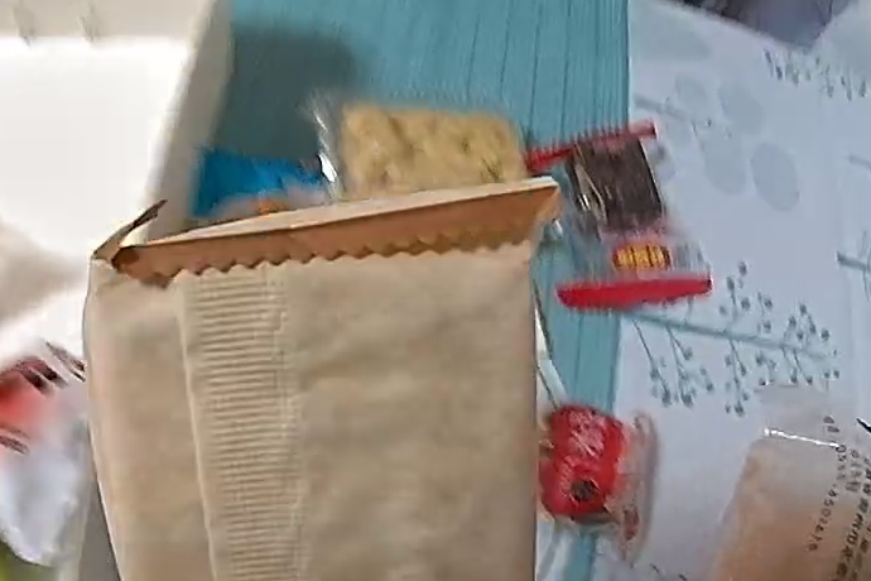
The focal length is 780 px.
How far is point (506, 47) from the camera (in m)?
0.371
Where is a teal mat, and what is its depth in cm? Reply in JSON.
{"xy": [456, 32], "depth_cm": 37.2}
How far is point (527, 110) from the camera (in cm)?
36.0
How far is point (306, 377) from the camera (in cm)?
9.0
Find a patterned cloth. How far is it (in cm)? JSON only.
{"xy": [770, 336], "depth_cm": 33.4}
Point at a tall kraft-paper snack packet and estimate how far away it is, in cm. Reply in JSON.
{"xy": [330, 462], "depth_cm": 9.2}
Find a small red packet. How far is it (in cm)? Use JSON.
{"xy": [588, 462], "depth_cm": 28.1}
